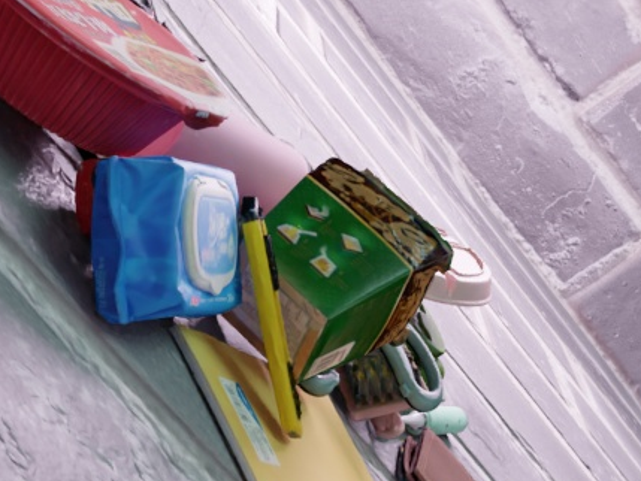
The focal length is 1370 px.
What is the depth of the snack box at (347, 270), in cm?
91.1
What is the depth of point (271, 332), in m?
0.832
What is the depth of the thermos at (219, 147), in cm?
102.7
